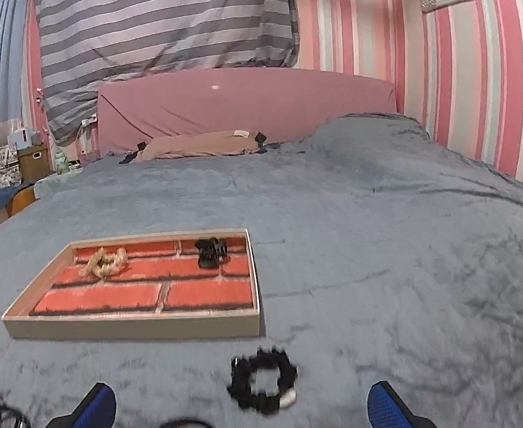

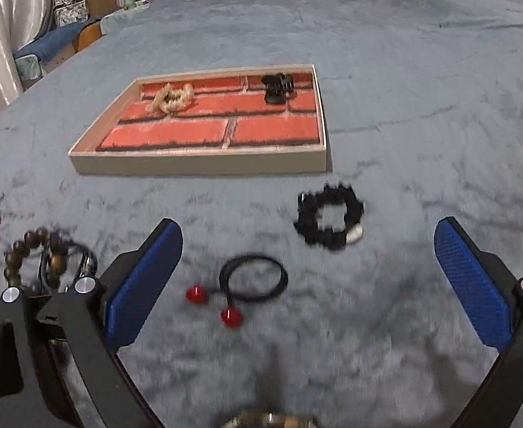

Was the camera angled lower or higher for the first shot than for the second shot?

higher

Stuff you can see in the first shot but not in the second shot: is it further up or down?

up

